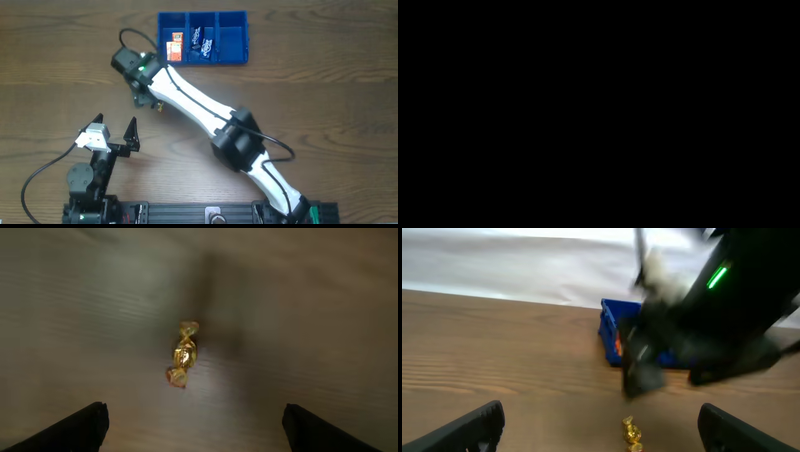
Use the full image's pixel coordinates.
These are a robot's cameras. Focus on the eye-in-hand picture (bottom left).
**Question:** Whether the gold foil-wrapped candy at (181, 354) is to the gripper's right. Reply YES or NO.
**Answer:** NO

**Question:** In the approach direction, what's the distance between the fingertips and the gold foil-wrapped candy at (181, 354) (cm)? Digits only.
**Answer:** 7.1

